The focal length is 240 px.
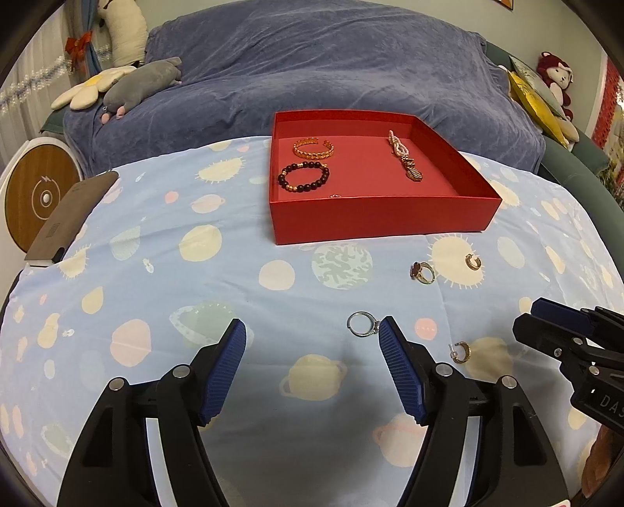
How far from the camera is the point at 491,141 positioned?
2.258 ft

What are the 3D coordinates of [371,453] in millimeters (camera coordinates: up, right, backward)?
(-121, 37, -115)

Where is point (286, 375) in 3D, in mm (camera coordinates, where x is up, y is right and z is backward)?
(-76, -18, -149)

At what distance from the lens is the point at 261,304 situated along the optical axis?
181 mm

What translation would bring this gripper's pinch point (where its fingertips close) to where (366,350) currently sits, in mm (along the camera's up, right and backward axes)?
(-28, 37, -30)

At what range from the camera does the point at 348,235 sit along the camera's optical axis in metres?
0.216

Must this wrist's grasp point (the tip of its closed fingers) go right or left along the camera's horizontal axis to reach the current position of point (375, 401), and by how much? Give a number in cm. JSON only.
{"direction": "right", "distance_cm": 4.1}

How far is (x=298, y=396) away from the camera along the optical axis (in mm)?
140

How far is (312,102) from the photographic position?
65.0 centimetres

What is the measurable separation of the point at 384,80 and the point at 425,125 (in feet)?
2.067

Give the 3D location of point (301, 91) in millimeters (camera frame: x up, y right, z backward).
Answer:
(547, -40, -636)

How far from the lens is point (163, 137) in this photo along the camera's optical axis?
66.6 cm

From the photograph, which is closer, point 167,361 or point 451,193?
point 167,361

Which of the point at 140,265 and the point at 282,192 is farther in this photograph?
the point at 282,192

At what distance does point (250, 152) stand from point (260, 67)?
0.860 metres

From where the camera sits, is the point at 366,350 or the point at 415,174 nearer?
the point at 366,350

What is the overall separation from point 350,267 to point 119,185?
1.283 ft

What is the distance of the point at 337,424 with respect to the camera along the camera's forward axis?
128 millimetres

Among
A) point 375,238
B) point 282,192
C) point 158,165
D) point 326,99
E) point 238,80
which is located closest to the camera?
point 375,238

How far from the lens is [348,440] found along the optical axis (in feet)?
0.398

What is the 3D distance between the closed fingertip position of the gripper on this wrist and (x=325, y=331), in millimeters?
42

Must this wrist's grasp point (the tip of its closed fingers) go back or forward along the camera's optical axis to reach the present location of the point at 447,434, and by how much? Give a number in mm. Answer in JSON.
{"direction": "back", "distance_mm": 86}

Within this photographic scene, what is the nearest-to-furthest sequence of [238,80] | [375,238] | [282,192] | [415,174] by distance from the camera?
1. [375,238]
2. [282,192]
3. [415,174]
4. [238,80]

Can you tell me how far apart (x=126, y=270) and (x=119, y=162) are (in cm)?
87.4

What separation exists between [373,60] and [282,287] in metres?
1.158

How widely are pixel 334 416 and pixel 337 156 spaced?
314 mm

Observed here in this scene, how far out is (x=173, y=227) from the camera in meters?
0.228
